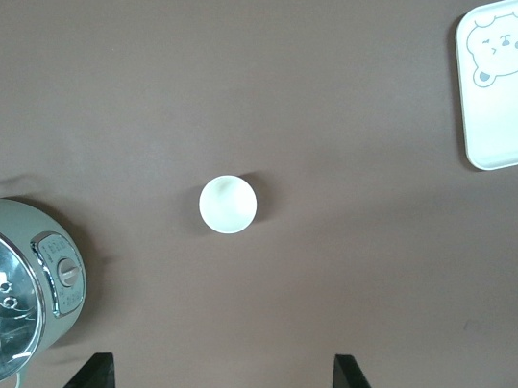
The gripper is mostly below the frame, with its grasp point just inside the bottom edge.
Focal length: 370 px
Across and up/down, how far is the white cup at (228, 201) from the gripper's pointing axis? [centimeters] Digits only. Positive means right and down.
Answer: -1.8, -7.6
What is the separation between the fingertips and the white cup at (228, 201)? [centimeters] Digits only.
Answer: 39.2
